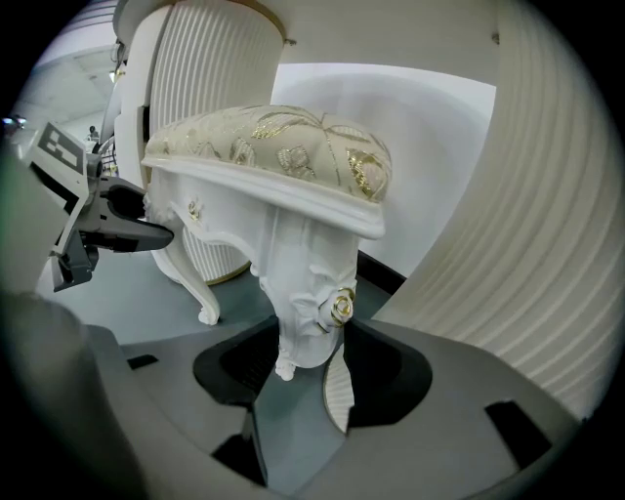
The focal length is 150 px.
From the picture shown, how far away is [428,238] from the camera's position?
40.1 centimetres

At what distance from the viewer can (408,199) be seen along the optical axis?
39.5 centimetres

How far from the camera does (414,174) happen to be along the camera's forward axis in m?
0.36

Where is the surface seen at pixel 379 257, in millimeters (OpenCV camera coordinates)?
(248, 36, 524)

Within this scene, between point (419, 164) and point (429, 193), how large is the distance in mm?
90

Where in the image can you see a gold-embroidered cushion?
[283, 146]

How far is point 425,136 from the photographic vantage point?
0.29m

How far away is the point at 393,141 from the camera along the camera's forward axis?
34.8 cm

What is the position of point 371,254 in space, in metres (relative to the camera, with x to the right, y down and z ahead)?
(0.222, 0.026, 0.538)

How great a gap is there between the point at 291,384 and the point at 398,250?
1.646ft

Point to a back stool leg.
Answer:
[201, 293]

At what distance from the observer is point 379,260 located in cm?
52.7

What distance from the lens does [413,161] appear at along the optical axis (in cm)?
34.2

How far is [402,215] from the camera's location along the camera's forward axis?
42.4 centimetres
